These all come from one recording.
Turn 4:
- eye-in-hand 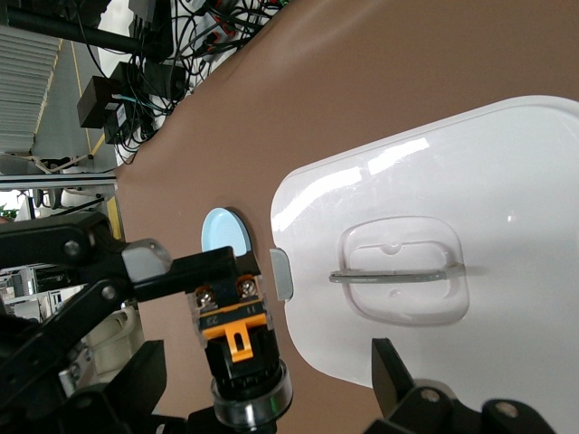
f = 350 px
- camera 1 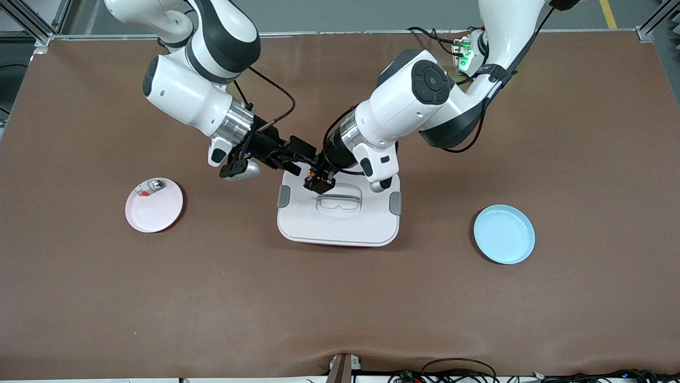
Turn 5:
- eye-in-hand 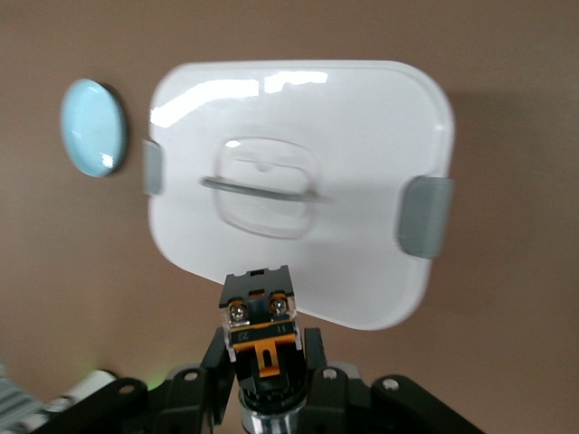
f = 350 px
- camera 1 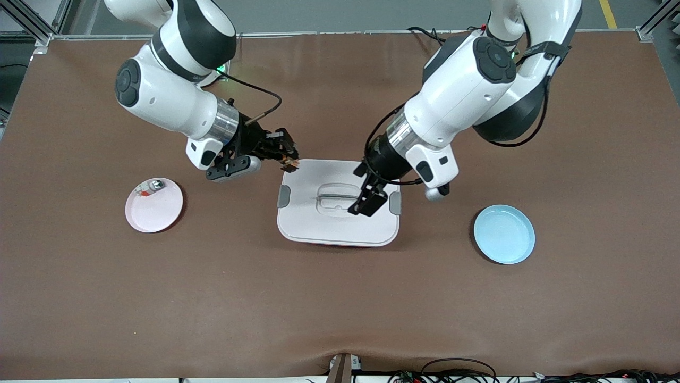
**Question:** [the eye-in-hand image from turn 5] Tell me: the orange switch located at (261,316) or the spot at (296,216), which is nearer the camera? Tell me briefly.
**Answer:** Should be the orange switch located at (261,316).

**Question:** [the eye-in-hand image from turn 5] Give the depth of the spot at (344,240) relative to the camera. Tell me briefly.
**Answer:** I'd estimate 31.9cm.

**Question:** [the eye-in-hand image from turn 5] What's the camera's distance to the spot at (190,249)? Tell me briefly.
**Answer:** I'd say 42.0cm.

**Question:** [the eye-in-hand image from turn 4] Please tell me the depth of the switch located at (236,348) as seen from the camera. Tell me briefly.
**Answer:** 17.4cm.

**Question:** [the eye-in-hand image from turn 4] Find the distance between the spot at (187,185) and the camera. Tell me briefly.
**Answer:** That's 92.8cm.

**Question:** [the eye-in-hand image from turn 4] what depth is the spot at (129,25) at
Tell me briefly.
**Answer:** Approximately 104.4cm.

